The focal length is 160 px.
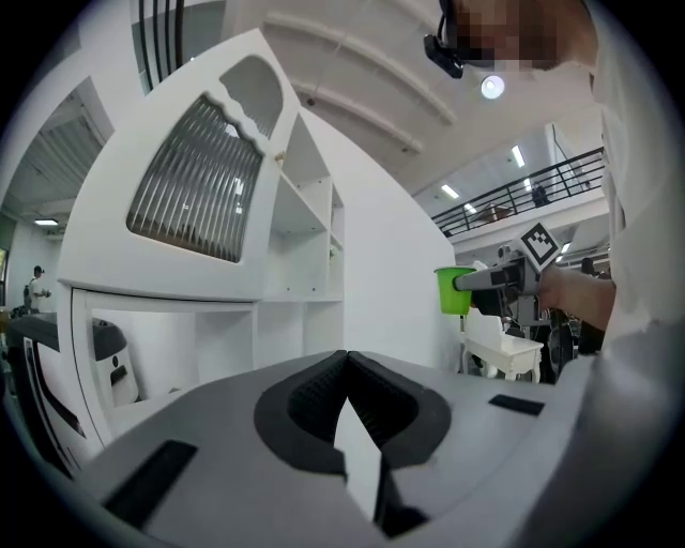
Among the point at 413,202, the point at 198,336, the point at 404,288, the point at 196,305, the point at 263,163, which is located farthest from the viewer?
the point at 413,202

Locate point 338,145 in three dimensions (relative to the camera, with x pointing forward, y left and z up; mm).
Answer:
(1350, 53, 1239)

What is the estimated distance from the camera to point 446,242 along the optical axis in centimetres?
234.3

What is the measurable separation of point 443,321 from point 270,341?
1945 millimetres

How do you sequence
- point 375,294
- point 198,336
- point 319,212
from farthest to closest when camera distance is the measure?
point 375,294 > point 319,212 > point 198,336

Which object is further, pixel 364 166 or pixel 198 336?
pixel 364 166

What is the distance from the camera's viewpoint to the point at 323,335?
963 millimetres

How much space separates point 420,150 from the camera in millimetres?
3547

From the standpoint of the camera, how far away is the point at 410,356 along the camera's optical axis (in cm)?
132.1

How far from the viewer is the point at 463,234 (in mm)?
3125

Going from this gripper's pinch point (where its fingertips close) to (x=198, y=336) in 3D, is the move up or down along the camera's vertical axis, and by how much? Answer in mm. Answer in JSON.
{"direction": "down", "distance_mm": 120}

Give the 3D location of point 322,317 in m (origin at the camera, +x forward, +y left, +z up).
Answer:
(0.980, 0.133, -0.289)

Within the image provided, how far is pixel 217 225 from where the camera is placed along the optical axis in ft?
0.70

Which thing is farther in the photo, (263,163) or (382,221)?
(382,221)

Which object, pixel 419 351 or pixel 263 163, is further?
pixel 419 351

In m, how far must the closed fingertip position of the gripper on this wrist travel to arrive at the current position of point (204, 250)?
0.24

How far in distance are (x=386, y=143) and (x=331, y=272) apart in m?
4.45

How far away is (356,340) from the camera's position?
1.00 m

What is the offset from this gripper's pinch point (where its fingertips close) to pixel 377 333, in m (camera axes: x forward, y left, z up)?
(1.011, -0.233, -0.401)

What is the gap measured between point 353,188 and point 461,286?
51.27 inches

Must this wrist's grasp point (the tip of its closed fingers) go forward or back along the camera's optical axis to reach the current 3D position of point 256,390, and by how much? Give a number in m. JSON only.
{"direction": "back", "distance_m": 0.051}

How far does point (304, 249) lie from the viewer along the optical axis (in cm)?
74.1

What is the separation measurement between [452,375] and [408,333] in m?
1.47

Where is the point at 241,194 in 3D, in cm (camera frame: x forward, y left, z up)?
(25.1, 18.8, 14.1)

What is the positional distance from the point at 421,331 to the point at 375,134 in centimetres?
452.7

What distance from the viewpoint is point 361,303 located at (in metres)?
1.08

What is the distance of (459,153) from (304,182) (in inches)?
190.73
